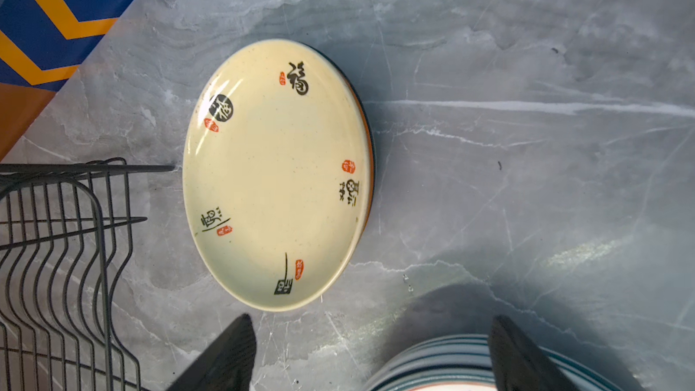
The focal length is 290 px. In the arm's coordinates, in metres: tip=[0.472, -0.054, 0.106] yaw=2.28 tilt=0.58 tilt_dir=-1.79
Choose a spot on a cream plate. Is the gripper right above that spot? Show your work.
Cream plate: at (278, 178)
Where the gripper would land: (428, 250)
Offset right in the picture: about -0.097 m
Offset up in the picture: about 0.040 m
Picture right, in the arm's axes = (cos(yaw), sin(yaw)) = (cos(2.28), sin(2.28)) = (-0.651, 0.759)
Picture up, in the arm's axes = (-sin(yaw), cos(yaw)) = (-0.759, -0.651)
Move = offset right * picture right + offset up * picture up = -0.097 * (-0.651, 0.759) + 0.040 * (-0.759, -0.651) = (0.033, -0.100) m
Target = tip + move = (0.472, -0.054) + (0.033, -0.100) = (0.505, -0.154) m
Length of the move = sqrt(0.033^2 + (-0.100)^2) = 0.105 m
Lined up (within 0.02 m)? 0.105 >= 0.02, so no
